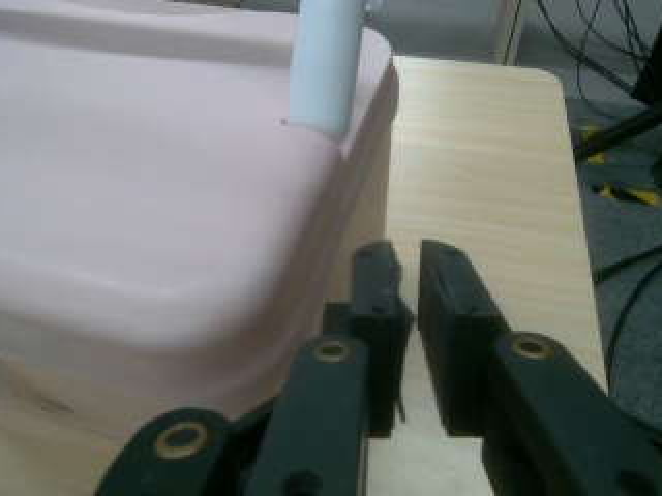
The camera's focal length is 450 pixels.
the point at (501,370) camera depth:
6.3 cm
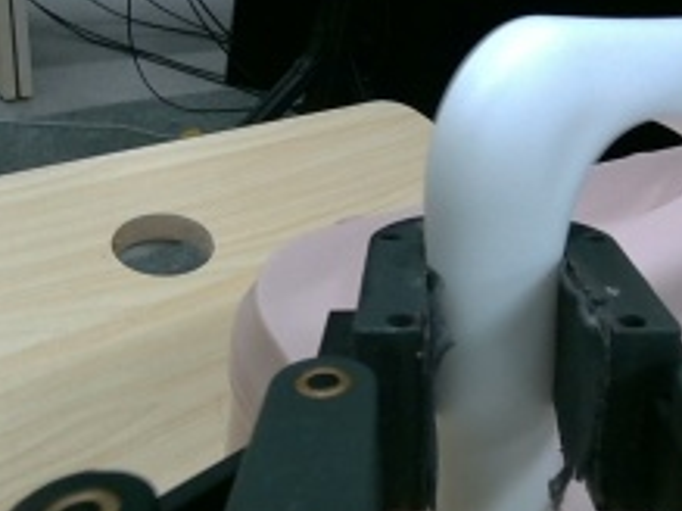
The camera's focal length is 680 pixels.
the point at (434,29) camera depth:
127.8 cm
